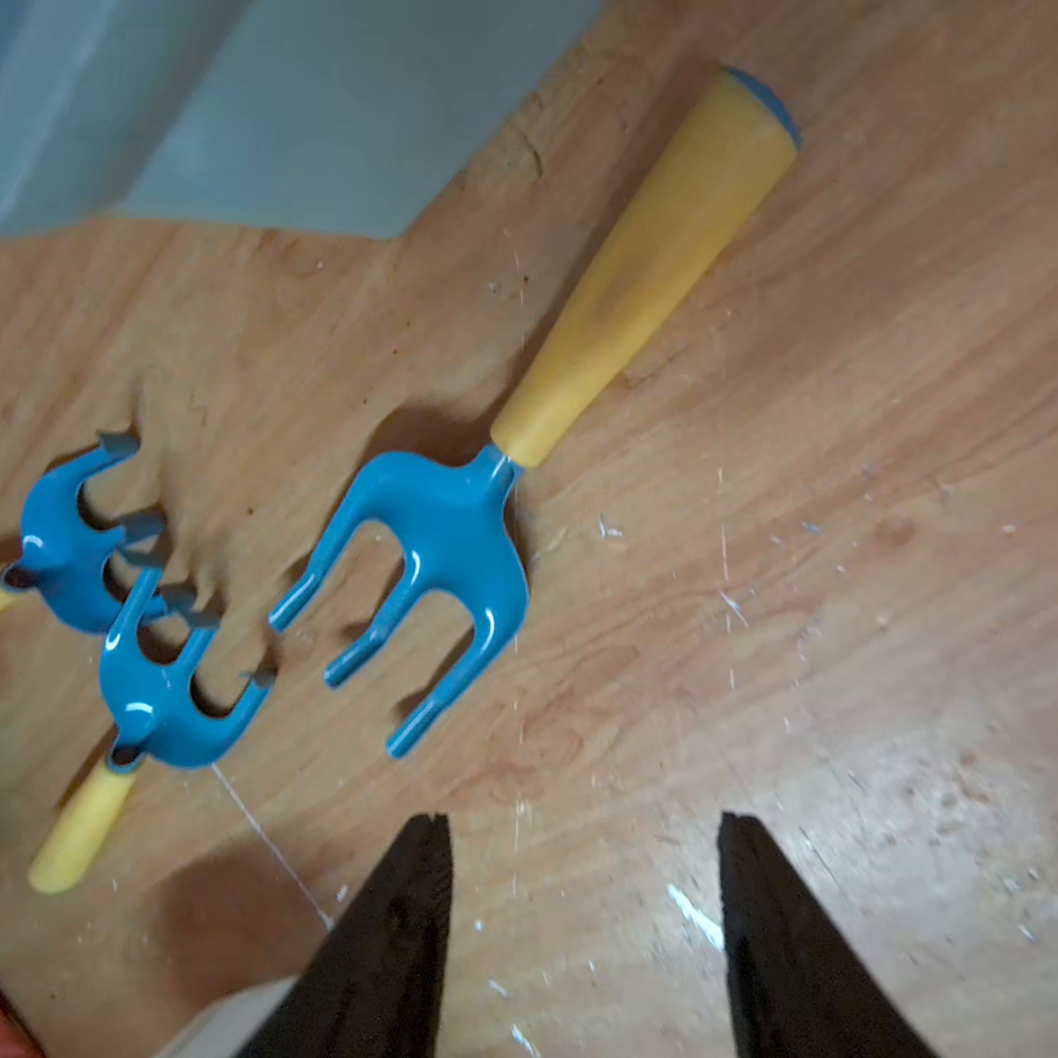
Q1. I'm curious how wide the wooden handle located at 729,156 is. [cm]
A1. Approx. 2.3 cm

